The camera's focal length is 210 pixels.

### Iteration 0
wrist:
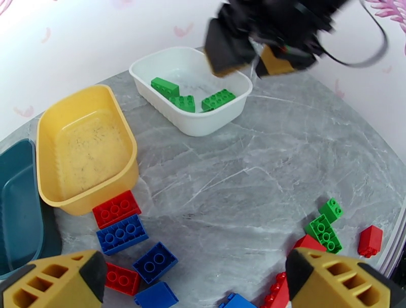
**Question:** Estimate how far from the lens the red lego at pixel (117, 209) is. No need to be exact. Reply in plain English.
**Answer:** About 275 mm from the camera.

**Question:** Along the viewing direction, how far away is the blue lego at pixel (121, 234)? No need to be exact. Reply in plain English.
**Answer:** Estimated at 257 mm.


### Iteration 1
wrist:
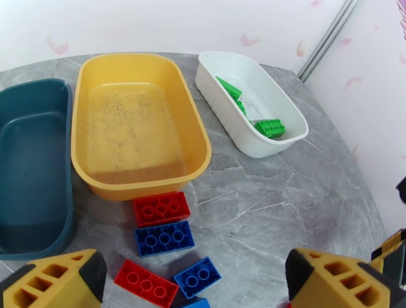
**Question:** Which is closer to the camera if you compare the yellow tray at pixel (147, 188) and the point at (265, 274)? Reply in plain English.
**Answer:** The yellow tray at pixel (147, 188), I think.

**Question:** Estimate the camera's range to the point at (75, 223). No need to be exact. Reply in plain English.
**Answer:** 216 mm.

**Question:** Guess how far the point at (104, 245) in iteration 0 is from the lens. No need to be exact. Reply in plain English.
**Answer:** I'd estimate 241 mm.


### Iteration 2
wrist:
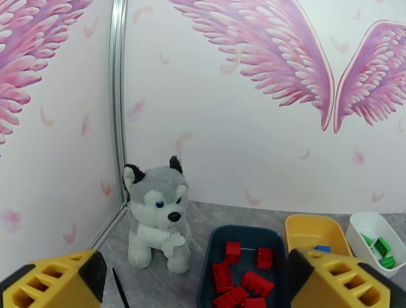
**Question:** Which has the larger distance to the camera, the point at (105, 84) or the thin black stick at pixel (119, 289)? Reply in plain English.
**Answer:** Probably the point at (105, 84).

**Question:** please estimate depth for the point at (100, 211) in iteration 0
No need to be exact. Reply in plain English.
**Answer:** 268 mm from the camera.

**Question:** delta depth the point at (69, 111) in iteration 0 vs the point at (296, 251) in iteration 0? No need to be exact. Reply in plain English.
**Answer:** Looks like 289 mm.

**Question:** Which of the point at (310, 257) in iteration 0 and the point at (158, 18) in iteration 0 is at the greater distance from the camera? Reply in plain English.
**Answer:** My answer is the point at (158, 18) in iteration 0.

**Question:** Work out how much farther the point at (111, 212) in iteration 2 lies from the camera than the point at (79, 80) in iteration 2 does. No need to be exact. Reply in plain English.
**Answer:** Roughly 195 mm.

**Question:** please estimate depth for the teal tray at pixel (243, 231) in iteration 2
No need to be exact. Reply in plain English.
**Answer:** The camera is 449 mm from the teal tray at pixel (243, 231) in iteration 2.

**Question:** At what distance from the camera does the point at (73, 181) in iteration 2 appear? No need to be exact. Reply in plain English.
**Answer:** 435 mm from the camera.

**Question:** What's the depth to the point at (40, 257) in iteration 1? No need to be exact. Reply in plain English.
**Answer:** 131 mm from the camera.

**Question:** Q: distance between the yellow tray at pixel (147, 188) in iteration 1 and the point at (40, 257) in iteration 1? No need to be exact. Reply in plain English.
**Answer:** Somewhere around 136 mm.

